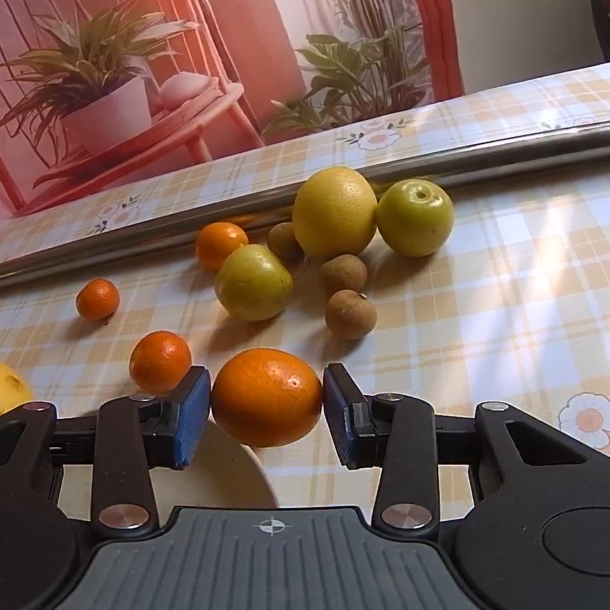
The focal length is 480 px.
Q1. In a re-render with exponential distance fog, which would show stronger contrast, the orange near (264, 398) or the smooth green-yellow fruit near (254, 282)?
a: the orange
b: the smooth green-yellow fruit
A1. a

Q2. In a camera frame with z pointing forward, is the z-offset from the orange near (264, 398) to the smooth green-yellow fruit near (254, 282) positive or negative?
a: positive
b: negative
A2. a

